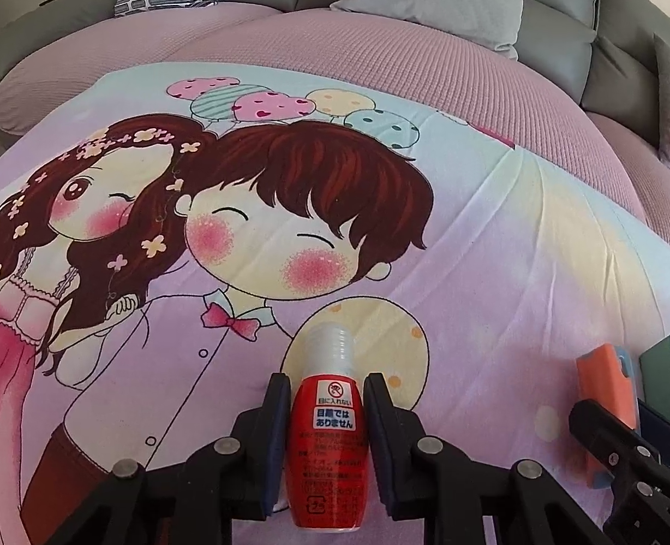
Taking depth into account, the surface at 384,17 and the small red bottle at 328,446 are 28.3 in apart.
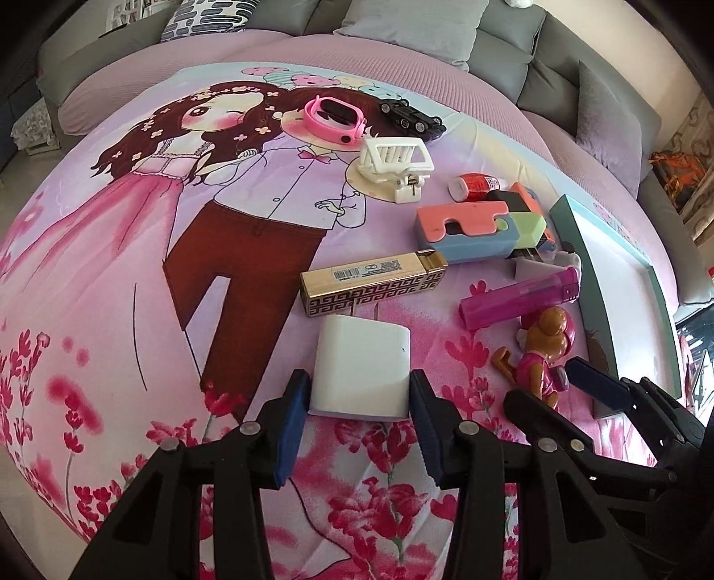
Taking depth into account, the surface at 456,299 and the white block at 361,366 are 3.3 in apart.
